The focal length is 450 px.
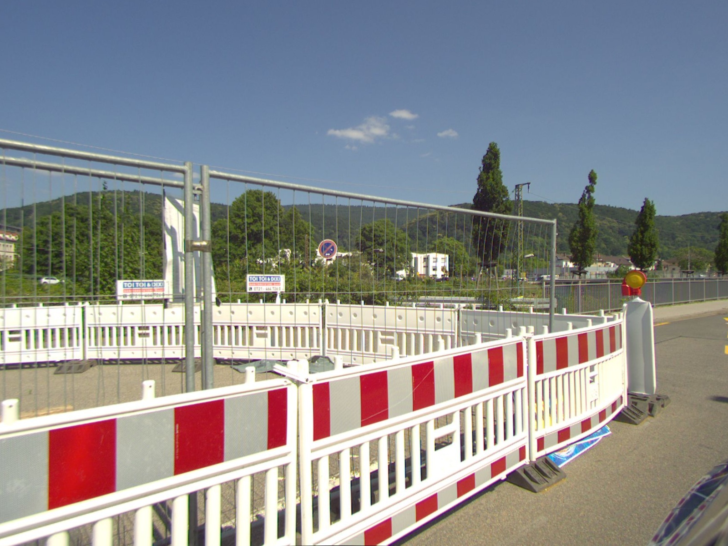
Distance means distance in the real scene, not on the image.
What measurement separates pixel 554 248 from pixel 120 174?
12.0 ft

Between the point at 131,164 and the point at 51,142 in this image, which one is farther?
the point at 131,164

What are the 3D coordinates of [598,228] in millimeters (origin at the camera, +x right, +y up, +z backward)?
(10636, 1958, -21132)

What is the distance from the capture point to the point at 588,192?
21261 mm

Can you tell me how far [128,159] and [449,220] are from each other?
86.2 inches

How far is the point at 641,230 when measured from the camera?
85.2 ft

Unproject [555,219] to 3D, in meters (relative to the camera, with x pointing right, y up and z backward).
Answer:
(1.77, 0.47, -4.28)

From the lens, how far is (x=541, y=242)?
429cm

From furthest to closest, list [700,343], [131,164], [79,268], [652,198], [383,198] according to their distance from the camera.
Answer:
[652,198] > [79,268] > [700,343] > [383,198] > [131,164]

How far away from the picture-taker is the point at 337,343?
9909 mm

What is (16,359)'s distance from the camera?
744 centimetres

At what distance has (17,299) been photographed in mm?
1767

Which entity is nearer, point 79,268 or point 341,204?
point 341,204

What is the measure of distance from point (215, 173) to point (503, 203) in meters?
15.3

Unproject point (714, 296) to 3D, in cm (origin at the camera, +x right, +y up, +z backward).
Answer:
(1984, -131, -2676)

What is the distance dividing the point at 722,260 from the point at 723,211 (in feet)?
11.5

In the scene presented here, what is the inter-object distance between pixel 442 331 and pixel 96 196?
1201 cm

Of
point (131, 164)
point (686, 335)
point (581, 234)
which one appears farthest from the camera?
point (581, 234)

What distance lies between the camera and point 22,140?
1.71 metres

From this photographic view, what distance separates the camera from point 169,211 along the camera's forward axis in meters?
2.30

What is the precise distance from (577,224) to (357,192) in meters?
21.3

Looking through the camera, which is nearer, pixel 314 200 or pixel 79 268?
pixel 314 200

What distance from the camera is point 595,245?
68.6 ft
